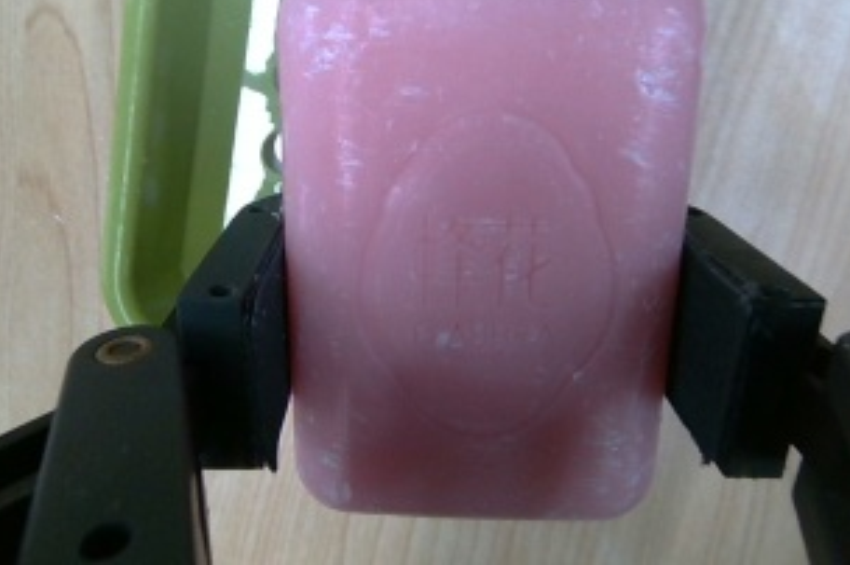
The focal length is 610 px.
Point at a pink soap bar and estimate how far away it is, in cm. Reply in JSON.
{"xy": [490, 76], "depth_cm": 6.4}
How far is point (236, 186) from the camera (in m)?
0.146
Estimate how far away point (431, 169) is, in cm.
6.6
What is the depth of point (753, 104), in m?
0.150
